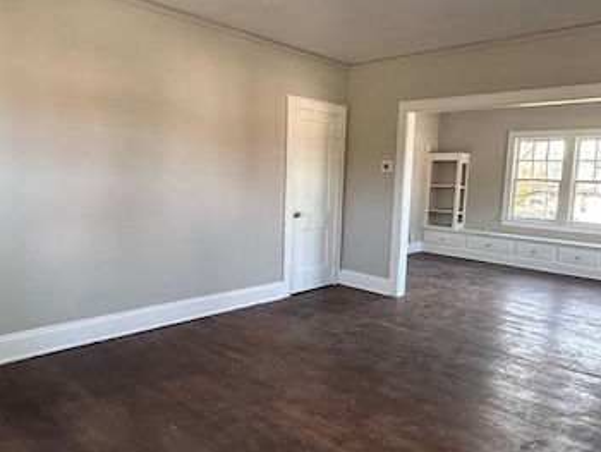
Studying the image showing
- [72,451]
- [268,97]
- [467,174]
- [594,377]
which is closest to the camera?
[72,451]

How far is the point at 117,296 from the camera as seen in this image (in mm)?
3924

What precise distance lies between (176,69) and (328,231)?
2602mm

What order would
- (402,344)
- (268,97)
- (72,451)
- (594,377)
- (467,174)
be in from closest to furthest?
1. (72,451)
2. (594,377)
3. (402,344)
4. (268,97)
5. (467,174)

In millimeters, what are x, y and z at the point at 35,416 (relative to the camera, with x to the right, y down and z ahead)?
(-1502, 1091, 2664)

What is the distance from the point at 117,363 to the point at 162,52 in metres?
2.56

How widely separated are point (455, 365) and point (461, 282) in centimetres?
292

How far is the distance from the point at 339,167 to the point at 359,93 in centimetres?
93

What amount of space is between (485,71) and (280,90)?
210 centimetres

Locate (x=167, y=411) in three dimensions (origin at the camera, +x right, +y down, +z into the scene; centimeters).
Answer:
(-78, 111, 274)

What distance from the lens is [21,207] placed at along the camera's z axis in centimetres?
336

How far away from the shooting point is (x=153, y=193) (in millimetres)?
4044

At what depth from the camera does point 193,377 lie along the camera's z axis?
3.20 m

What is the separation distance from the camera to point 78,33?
11.5 ft

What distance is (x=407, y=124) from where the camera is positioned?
202 inches

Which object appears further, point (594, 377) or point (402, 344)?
point (402, 344)

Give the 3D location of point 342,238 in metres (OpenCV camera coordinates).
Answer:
(0.56, 0.16, 5.81)

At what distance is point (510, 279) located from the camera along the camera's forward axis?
6.38 meters

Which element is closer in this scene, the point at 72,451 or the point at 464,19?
the point at 72,451

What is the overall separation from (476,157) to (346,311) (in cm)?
459

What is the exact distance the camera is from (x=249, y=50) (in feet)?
15.0

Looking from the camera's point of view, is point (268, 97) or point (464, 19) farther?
point (268, 97)

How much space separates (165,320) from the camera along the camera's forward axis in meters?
4.23
